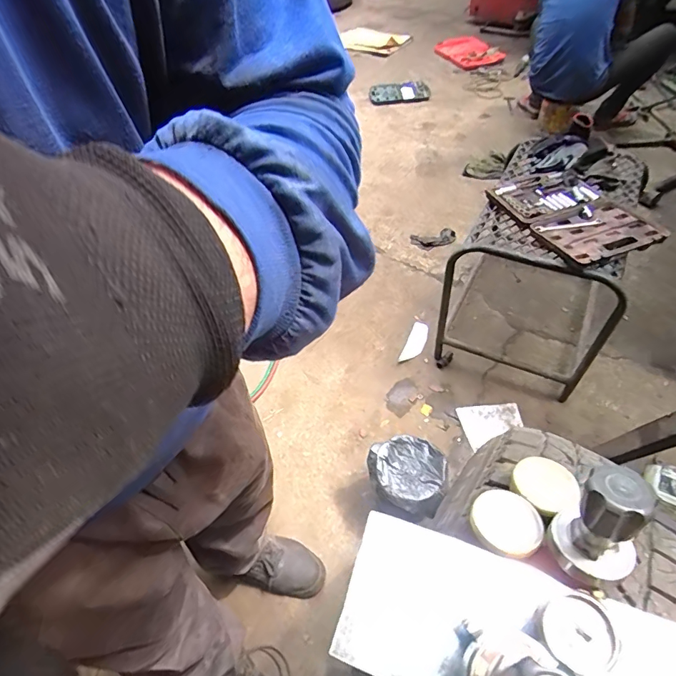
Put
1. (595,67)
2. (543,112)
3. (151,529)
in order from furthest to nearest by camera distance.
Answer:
(543,112) > (595,67) > (151,529)

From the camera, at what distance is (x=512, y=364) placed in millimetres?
1472

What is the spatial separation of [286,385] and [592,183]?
46.18 inches

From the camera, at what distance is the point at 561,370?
1.444 m

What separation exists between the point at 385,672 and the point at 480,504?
18.0 centimetres

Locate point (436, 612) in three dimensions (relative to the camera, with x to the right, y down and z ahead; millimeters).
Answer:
(93, 259, 418)

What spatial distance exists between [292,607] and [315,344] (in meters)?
0.873

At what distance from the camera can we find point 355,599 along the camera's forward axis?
434mm

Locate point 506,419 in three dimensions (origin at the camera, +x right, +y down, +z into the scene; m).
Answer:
(0.534, 0.257, 1.408)

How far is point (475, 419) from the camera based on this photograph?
4.697 ft

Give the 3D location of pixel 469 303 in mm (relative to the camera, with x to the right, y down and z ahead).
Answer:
(531, -140, 1788)

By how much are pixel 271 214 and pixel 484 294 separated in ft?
5.631

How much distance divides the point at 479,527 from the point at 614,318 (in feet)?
3.075

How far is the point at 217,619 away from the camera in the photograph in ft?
2.779

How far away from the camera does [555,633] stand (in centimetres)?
39.0

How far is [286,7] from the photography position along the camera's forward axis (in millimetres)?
246

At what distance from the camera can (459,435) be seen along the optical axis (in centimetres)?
139.2

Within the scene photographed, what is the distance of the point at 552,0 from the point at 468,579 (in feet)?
8.938

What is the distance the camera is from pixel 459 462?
52.83 inches

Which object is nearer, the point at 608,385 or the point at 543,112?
the point at 608,385

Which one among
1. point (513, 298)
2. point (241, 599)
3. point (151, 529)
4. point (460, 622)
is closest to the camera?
point (460, 622)

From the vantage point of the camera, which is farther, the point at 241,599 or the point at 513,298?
the point at 513,298
